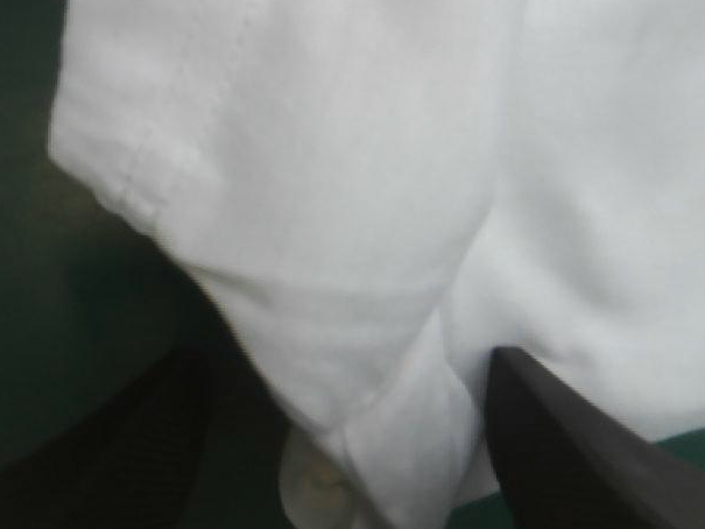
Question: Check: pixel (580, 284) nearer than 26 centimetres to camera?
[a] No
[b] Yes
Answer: b

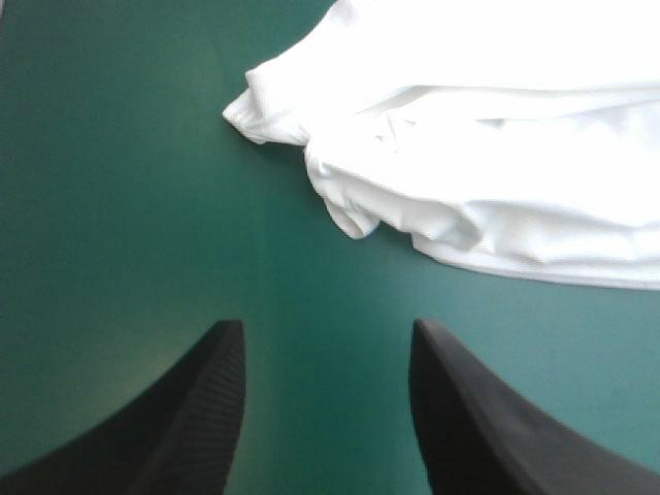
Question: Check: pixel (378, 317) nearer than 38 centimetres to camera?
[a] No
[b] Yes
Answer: b

